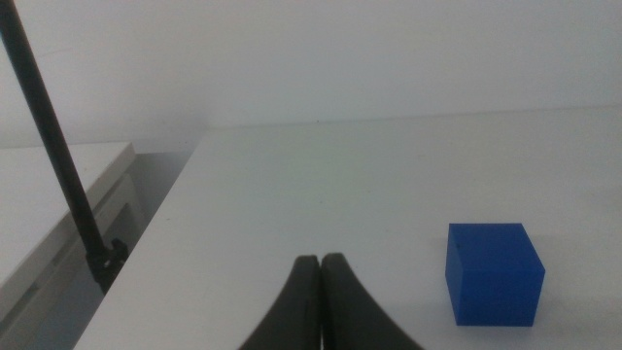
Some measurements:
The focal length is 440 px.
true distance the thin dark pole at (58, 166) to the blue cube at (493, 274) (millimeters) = 380
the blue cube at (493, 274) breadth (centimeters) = 7
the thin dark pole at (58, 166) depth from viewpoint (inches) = 16
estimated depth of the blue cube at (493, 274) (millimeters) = 279
